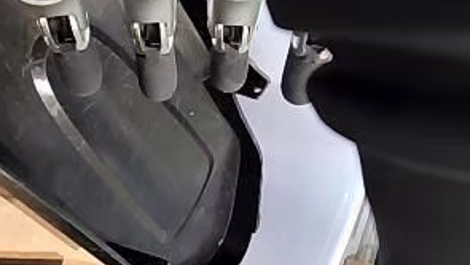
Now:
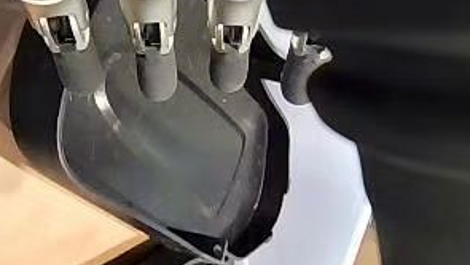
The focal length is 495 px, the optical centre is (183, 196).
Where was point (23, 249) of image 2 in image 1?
out of view
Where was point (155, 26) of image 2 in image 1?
on the gripper
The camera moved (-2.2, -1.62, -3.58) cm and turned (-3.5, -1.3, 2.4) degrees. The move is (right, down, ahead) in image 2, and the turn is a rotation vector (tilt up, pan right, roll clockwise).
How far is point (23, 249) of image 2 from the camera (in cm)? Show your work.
Match in image 1: out of view, so can't triangulate
Estimated depth ≈ 25.3 cm
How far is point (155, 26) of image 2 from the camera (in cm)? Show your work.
Match in image 1: it moves with the camera, so can't triangulate
Estimated depth ≈ 15.7 cm
